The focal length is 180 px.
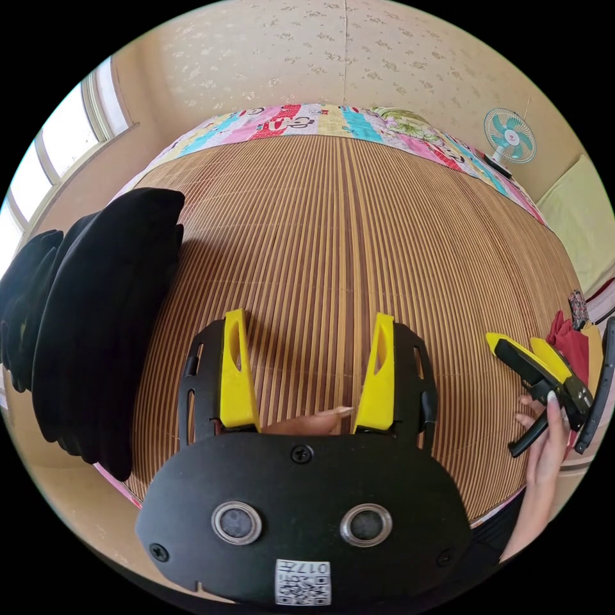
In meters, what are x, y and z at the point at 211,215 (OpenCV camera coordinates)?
(-0.138, -0.138, 0.206)

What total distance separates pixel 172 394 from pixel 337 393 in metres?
0.152

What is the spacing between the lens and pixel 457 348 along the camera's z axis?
141mm

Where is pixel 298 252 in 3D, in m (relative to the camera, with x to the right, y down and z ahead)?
(-0.013, -0.064, 0.178)

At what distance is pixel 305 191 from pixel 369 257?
137 mm

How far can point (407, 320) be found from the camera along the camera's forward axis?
0.497 ft

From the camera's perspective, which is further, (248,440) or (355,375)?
(355,375)

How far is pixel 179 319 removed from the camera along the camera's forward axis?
6.08 inches

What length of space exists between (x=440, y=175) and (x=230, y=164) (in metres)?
0.465

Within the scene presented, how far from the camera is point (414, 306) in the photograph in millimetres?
157

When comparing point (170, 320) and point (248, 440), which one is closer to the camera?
point (248, 440)

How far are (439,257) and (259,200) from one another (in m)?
0.246

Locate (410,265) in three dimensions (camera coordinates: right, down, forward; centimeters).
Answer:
(10.8, -5.3, 17.5)

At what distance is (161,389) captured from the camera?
0.130 meters

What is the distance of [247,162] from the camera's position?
0.262 m

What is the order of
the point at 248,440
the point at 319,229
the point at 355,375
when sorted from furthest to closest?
the point at 319,229, the point at 355,375, the point at 248,440

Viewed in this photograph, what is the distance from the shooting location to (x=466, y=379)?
13.0 centimetres

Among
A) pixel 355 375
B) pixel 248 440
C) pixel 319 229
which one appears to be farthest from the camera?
pixel 319 229

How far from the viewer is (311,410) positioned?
0.414ft

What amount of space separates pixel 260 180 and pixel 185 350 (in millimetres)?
264

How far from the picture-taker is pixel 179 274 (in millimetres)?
174

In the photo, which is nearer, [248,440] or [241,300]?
[248,440]
